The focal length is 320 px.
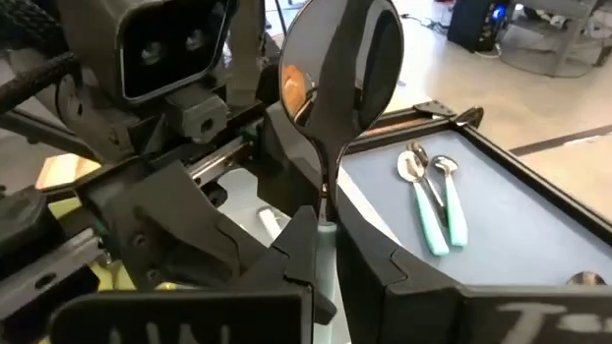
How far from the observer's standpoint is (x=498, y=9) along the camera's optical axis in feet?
9.965

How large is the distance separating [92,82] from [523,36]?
4.169 metres

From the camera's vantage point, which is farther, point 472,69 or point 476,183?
point 472,69

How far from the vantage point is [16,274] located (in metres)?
0.098

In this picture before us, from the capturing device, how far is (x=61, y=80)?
0.446 feet

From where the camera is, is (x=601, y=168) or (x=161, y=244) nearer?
(x=161, y=244)

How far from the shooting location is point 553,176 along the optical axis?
1.817 m

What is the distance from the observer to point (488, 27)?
3130 mm

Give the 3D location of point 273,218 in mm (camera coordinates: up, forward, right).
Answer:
(-64, 437, -45)

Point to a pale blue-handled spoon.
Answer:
[339, 74]

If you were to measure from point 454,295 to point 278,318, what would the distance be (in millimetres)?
22

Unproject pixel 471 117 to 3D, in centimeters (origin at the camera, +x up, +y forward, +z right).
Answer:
(10.3, 60.5, 31.3)

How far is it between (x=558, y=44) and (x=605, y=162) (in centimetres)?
170.6

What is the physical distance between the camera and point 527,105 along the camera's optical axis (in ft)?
8.030

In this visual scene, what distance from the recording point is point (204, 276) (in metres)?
0.122

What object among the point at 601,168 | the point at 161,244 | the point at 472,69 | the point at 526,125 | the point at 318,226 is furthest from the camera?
the point at 472,69

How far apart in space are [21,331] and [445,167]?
20.51 inches

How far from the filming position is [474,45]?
10.563 ft
